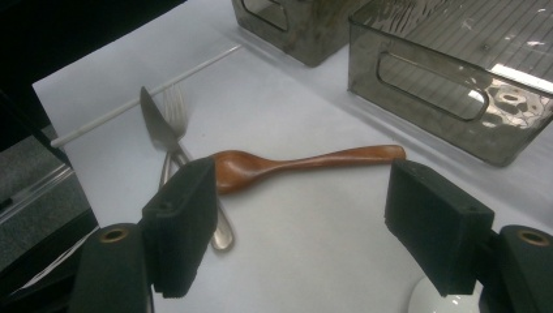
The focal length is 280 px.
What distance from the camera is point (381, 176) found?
230 mm

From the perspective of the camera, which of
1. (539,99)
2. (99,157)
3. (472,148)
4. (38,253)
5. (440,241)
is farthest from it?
(38,253)

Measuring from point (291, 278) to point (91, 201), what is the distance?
20.1cm

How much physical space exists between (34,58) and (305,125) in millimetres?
1099

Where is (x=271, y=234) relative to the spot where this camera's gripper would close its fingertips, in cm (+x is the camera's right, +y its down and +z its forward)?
(-1.2, 5.3, 10.7)

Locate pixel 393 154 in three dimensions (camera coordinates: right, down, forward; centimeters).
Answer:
(9.5, -0.2, 23.1)

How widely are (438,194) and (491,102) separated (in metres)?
0.152

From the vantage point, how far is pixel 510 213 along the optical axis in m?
0.198

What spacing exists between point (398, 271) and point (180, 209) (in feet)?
0.569

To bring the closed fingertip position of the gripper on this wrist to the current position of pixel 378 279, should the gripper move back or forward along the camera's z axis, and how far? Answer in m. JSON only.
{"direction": "forward", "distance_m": 0.077}

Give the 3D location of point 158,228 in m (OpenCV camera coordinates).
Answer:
(-0.027, 0.017, 0.065)

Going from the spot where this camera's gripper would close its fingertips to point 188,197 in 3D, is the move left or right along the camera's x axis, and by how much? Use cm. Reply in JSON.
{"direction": "left", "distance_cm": 3.1}

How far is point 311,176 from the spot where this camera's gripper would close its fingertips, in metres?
0.131

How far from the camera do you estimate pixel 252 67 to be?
336 mm

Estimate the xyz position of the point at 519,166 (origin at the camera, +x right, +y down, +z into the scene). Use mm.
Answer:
(186, 7, 215)

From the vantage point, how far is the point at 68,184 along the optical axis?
1125mm

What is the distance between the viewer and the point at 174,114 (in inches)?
12.19

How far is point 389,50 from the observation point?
0.704 feet

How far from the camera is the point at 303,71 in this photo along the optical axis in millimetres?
317

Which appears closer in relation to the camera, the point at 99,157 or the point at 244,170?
the point at 244,170

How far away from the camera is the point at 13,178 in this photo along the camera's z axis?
119.7 cm

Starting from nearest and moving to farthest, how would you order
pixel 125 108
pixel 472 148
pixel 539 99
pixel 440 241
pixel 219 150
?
1. pixel 440 241
2. pixel 539 99
3. pixel 472 148
4. pixel 219 150
5. pixel 125 108

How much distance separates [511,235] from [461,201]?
0.039 ft

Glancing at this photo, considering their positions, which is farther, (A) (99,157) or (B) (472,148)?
(A) (99,157)

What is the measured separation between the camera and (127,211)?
0.830 ft

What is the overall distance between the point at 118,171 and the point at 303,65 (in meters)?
0.225

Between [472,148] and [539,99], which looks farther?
[472,148]
